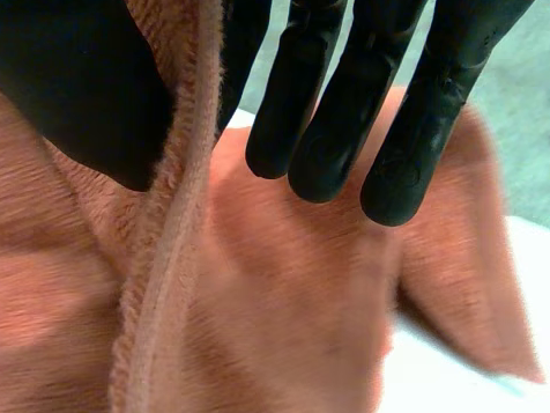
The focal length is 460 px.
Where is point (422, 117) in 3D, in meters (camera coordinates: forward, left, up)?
(0.119, -0.038, 0.023)

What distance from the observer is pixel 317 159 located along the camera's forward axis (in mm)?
123

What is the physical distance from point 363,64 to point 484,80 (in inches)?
20.56

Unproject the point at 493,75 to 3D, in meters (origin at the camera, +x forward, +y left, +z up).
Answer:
(0.571, -0.268, 0.160)

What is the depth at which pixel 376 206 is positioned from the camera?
0.120 meters

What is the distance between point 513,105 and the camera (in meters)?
0.574

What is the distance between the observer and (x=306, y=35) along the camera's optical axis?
0.435ft

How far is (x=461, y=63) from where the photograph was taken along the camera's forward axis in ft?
0.380

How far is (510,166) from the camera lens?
59.2cm

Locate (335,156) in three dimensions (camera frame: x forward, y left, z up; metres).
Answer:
(0.123, -0.016, 0.013)

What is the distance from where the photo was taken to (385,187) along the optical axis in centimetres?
11.7

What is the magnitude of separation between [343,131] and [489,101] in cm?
53.2

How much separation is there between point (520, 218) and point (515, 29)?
23.2 cm

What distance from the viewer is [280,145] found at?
0.137 m

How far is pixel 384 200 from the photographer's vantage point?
11.8 cm
